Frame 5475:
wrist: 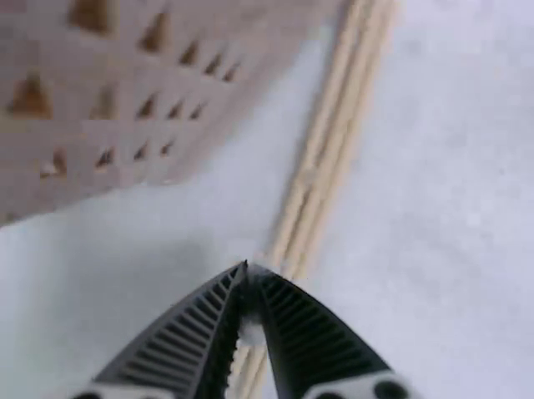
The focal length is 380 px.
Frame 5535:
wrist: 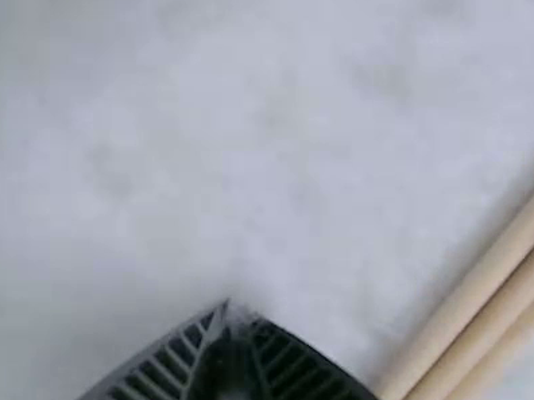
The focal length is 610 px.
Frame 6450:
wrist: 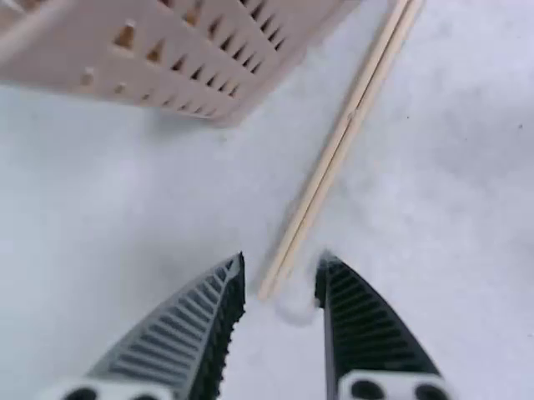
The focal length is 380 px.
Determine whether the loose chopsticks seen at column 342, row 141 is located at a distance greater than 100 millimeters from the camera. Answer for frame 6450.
Yes.
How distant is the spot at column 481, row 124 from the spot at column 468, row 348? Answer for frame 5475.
About 98 millimeters.
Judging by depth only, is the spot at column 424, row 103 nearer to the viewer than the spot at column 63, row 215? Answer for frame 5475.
Yes.
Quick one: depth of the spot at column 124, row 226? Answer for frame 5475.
About 171 millimeters.
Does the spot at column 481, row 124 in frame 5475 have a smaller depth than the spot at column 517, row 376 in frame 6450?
Yes.
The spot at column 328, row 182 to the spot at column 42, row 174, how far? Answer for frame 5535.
About 54 millimeters.
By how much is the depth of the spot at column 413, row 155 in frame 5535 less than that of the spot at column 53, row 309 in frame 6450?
158 millimeters.
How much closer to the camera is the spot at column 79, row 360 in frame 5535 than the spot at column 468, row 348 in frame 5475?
41 millimeters.
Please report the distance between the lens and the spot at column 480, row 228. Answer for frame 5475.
About 155 millimeters.
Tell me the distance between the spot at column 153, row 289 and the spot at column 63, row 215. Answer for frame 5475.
About 53 millimeters.
